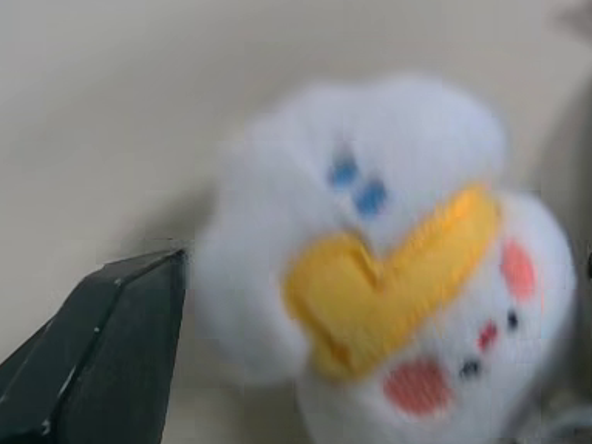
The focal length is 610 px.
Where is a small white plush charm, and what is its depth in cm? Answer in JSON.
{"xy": [382, 293], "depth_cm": 9.4}
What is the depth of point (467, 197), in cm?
10.1
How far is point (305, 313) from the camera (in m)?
0.10
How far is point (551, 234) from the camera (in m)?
0.11
